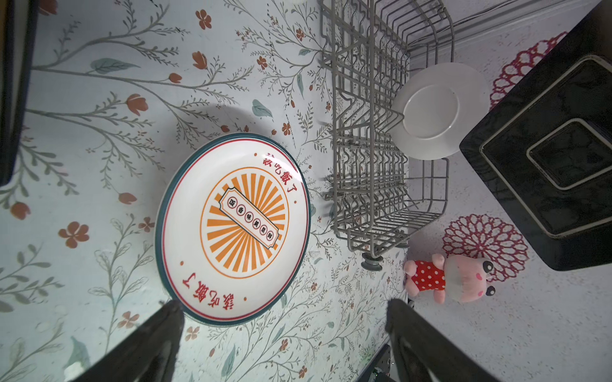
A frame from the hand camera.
### Work out how far pixel column 313, row 213 is from the camera's viewpoint.
I'd say 12.9 in.

### From the camera, how far is pixel column 472, row 52?
Roughly 21.8 in from the viewpoint.

### is pixel column 420, row 324 behind pixel column 306, row 125 depth-wise
no

